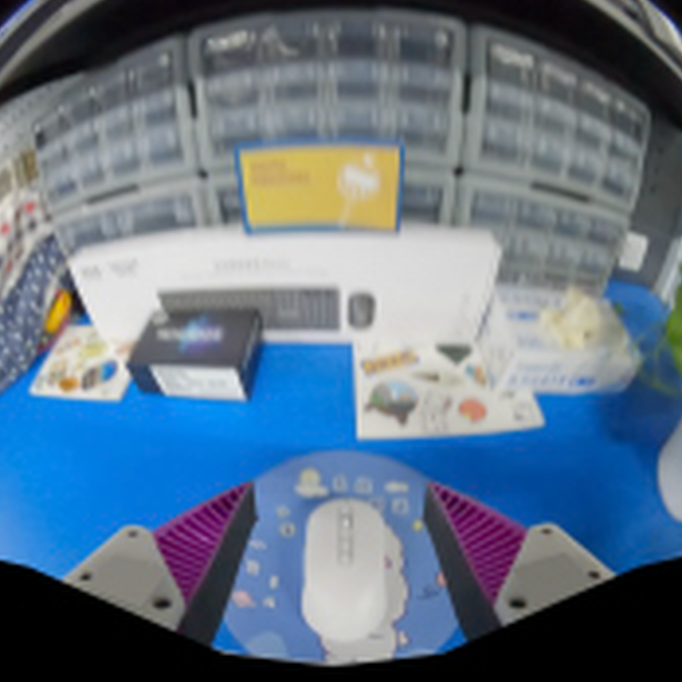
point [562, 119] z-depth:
0.26 m
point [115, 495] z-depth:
0.26 m
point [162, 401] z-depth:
0.35 m
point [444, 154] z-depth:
0.32 m
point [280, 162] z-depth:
0.27 m
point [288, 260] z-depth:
0.34 m
